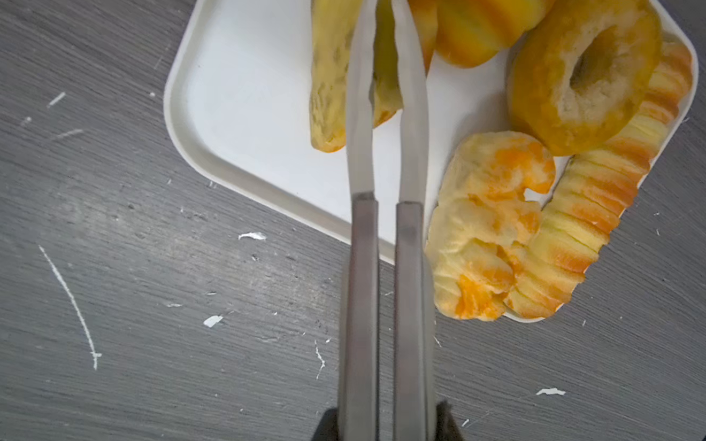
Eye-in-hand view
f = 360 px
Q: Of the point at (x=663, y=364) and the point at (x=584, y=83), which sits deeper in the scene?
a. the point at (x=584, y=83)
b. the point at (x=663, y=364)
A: b.
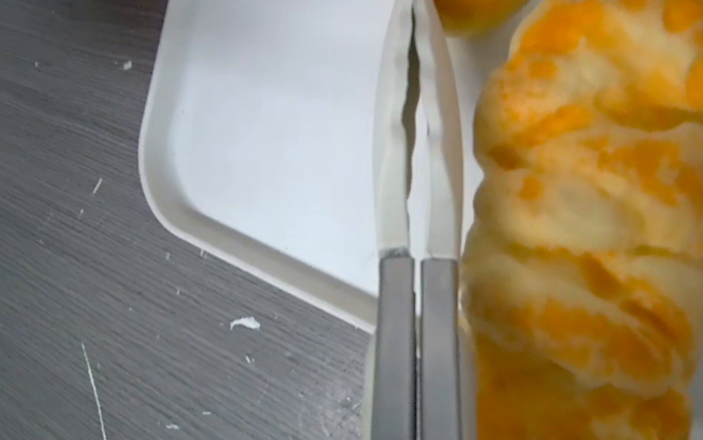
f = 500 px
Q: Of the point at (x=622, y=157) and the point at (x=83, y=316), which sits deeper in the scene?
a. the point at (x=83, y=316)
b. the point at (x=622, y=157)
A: a.
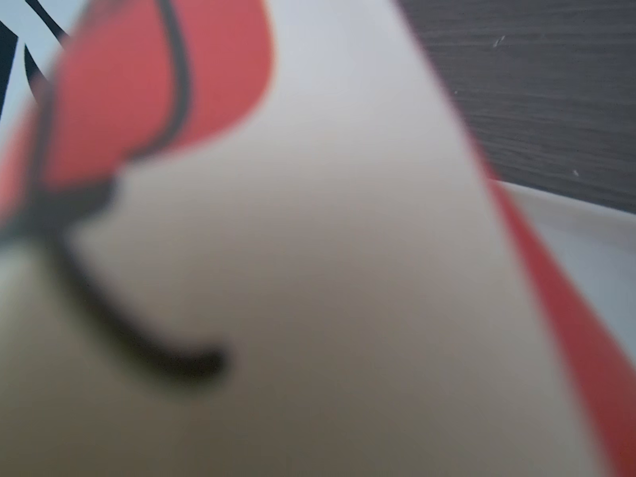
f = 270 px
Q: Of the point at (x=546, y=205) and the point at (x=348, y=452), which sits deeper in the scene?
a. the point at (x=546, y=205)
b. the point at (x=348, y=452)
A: a.
